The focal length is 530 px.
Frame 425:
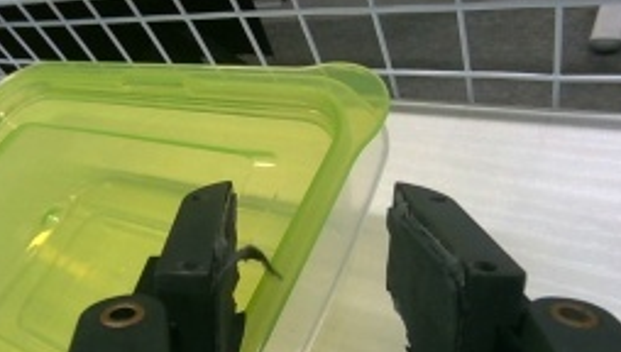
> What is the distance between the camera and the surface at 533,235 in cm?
14.0 cm
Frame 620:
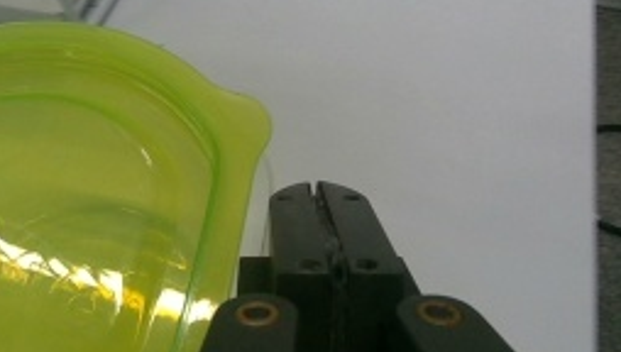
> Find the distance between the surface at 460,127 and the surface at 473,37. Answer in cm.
4.3 cm
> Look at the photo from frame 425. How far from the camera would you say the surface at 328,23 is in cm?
165.9 cm
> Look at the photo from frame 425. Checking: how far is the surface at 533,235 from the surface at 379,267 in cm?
4.0 cm
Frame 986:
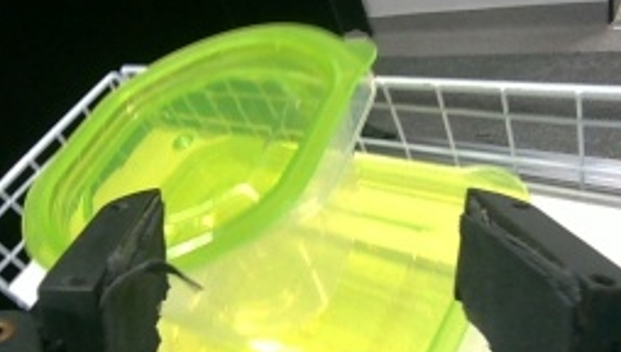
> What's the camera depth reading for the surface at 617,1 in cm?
155.2 cm
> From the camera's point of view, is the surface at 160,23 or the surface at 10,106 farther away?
The surface at 160,23
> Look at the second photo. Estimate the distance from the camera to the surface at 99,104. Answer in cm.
17.7 cm
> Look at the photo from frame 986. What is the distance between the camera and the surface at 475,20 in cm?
173.9 cm
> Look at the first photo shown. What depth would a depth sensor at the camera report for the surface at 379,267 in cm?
14.8 cm
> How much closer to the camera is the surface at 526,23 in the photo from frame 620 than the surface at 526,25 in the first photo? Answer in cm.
120.7 cm
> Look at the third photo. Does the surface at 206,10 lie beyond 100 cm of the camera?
Yes
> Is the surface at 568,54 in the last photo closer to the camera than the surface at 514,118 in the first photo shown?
No
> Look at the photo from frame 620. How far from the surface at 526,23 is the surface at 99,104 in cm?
16.2 cm
